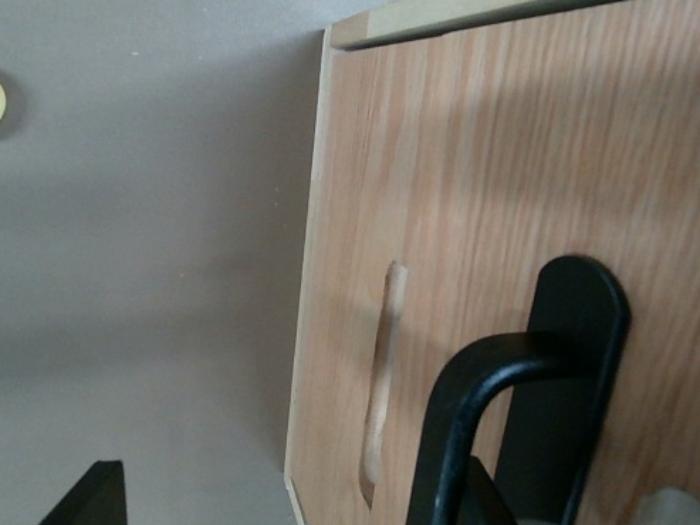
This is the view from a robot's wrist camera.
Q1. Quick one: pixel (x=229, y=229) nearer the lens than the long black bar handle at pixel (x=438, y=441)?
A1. no

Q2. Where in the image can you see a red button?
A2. I can't answer that: there isn't a red button in the photo.

